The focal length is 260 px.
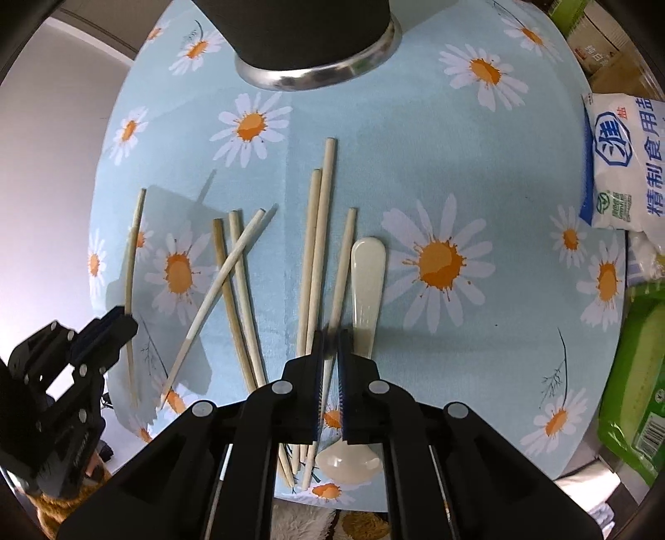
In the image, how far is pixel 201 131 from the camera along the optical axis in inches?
5.40

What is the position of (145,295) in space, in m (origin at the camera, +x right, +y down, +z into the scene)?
(-0.138, 0.015, 0.155)

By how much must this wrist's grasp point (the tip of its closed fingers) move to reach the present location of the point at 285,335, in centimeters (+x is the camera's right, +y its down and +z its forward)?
(-2.5, -0.4, 0.5)

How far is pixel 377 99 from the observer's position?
0.116m

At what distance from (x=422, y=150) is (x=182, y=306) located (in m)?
0.171

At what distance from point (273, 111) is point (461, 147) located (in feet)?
0.358

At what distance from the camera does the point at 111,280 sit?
0.165 metres

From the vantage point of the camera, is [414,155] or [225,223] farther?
[225,223]

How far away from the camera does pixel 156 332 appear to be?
6.10 inches

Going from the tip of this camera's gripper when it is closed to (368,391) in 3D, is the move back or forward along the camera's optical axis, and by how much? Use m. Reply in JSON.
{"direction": "back", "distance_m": 0.052}

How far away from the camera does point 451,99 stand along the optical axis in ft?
0.351

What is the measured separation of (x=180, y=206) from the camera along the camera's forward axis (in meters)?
0.143

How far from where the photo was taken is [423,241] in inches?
4.63

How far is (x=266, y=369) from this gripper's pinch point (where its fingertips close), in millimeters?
43

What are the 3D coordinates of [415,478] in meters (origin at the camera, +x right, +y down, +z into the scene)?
(0.020, 0.047, 0.043)

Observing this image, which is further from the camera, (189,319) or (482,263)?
(189,319)

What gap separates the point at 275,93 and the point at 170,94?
0.360 feet

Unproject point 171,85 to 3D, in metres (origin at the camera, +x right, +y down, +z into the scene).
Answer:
(-0.137, -0.165, 0.142)

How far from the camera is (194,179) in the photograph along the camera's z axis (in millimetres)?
140

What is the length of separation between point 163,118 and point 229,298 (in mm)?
160

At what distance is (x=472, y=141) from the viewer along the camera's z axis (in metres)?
0.108

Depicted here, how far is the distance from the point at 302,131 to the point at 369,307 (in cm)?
10.1

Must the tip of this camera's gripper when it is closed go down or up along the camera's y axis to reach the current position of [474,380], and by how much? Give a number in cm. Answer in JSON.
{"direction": "down", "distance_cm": 2.2}

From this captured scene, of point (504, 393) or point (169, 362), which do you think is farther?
point (169, 362)

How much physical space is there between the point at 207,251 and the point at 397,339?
0.119 metres
